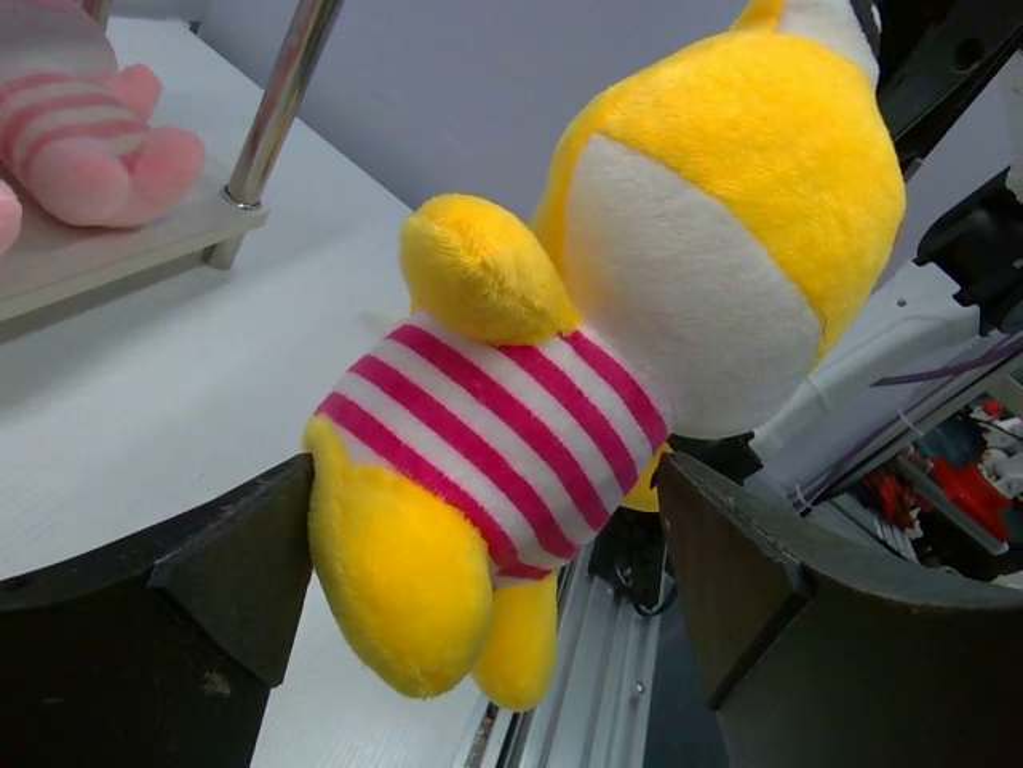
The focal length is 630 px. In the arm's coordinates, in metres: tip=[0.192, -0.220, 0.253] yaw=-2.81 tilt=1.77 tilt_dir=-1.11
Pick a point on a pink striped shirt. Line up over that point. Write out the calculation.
Pink striped shirt: at (534, 439)
Going straight down, the gripper lands at: (491, 461)
Gap right in the image ≈ -0.001 m
Gap up in the image ≈ -0.012 m (measured in the arm's xy plane; from this camera angle, the point appears above the landing spot)
Image right, in the arm's axes = (cos(yaw), sin(yaw)) = (cos(-2.81), sin(-2.81)) = (-0.946, -0.326)
Image up, in the arm's axes = (-sin(yaw), cos(yaw)) = (0.326, -0.946)
Move = gap right × image right + gap up × image up = -0.001 × (-0.946, -0.326) + (-0.012) × (0.326, -0.946) = (-0.003, 0.012) m
Target = tip + move = (0.192, -0.220) + (-0.003, 0.012) = (0.189, -0.208) m
Distance to move = √((-0.003)² + 0.012²) = 0.012 m
Lined up already (within 0.02 m)? 0.012 < 0.02, so yes
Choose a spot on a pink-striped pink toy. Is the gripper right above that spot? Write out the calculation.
Pink-striped pink toy: at (80, 144)
Going straight down, the gripper lands at: (491, 461)
Gap right in the image ≈ -0.196 m
Gap up in the image ≈ 0.235 m
Image right, in the arm's axes = (cos(yaw), sin(yaw)) = (cos(-2.81), sin(-2.81)) = (-0.946, -0.326)
Image up, in the arm's axes = (-sin(yaw), cos(yaw)) = (0.326, -0.946)
Move = gap right × image right + gap up × image up = -0.196 × (-0.946, -0.326) + 0.235 × (0.326, -0.946) = (0.262, -0.158) m
Target = tip + move = (0.192, -0.220) + (0.262, -0.158) = (0.454, -0.378) m
Distance to move = √(0.262² + (-0.158)²) = 0.306 m
Lined up (within 0.02 m)? 0.306 ≥ 0.02, so no
